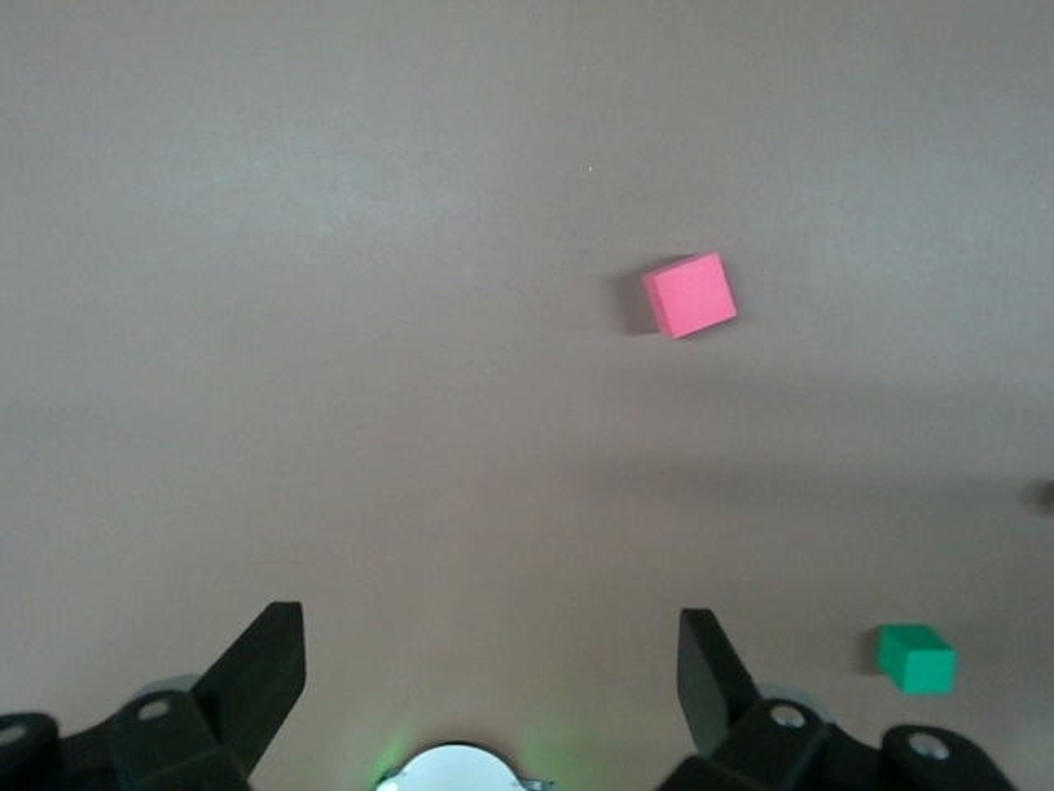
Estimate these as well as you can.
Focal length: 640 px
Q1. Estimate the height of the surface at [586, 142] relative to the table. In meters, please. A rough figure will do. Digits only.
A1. 0.00

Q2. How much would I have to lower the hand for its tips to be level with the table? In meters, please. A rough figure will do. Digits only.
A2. 0.48

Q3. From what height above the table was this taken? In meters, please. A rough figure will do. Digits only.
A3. 0.63

